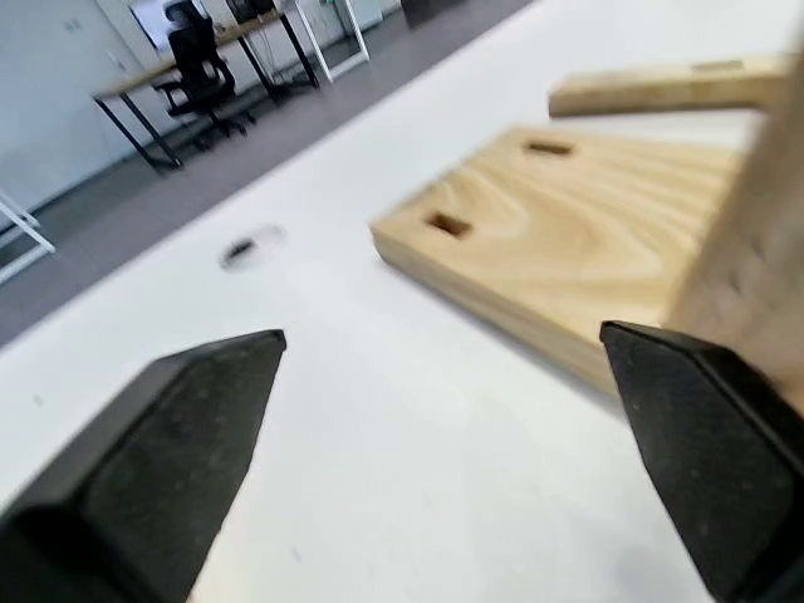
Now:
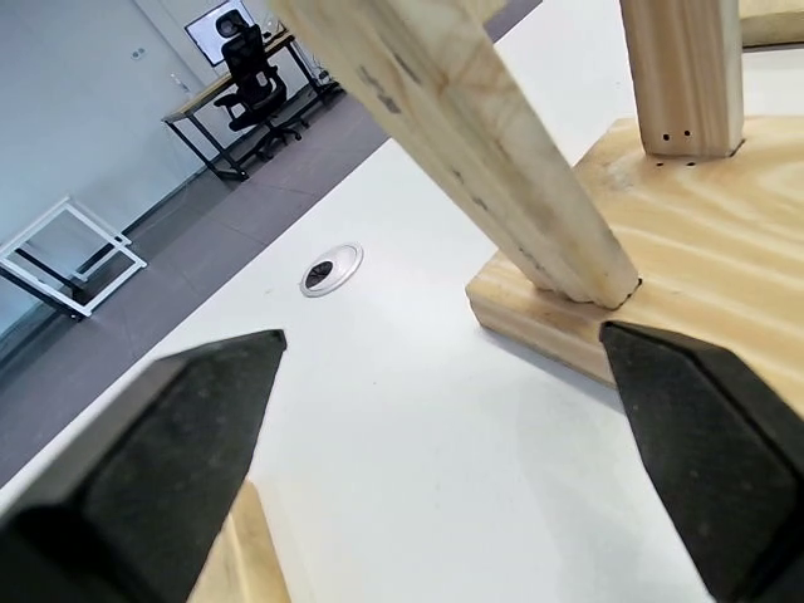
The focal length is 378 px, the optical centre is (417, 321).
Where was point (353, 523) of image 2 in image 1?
hidden
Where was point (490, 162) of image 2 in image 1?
moved
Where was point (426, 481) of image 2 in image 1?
[313, 424]
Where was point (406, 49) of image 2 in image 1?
moved
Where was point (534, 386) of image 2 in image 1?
[417, 345]
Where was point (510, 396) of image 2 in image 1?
[396, 353]
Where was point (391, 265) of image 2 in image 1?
[310, 246]
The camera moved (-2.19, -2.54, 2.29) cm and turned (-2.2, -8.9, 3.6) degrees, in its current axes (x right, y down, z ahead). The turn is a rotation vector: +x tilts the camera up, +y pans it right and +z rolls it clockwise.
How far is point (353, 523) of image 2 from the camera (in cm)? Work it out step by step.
In image 1: hidden, so can't triangulate
Depth by eye: about 16.7 cm
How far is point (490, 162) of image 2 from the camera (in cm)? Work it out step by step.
In image 1: it moved, so can't triangulate
Depth by eye: about 10.2 cm
